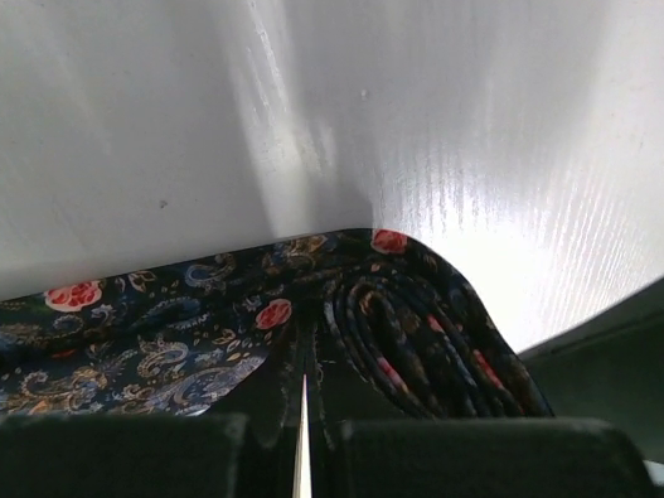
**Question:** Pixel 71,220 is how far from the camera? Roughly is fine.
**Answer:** 10 cm.

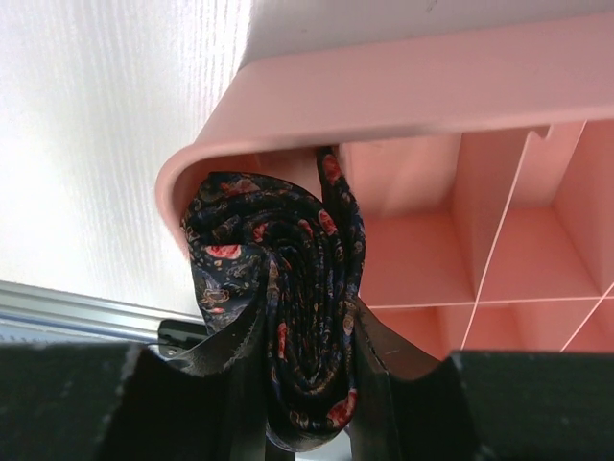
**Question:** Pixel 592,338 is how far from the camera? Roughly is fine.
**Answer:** 27 cm.

